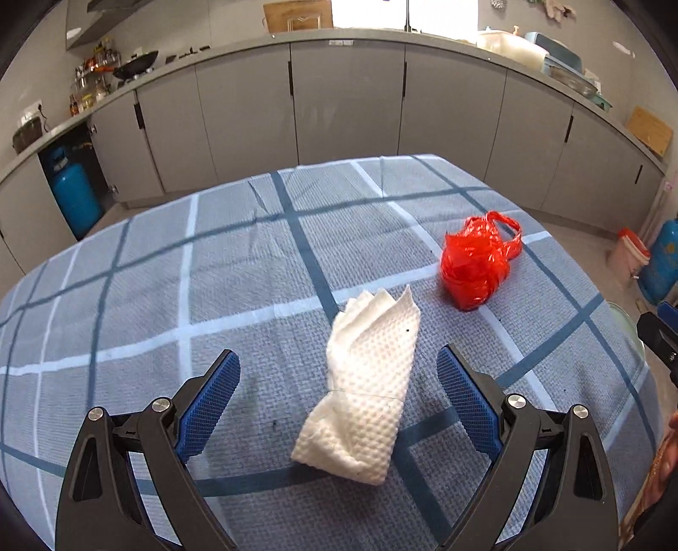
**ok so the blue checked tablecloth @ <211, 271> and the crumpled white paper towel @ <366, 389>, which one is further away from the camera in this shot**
The blue checked tablecloth

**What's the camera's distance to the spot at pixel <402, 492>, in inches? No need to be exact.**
4 inches

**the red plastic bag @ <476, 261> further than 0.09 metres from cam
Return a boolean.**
True

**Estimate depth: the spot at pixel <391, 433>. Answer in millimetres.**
107 millimetres

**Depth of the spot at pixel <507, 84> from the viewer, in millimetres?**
653 millimetres

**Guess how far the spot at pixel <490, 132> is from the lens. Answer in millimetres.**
834 millimetres

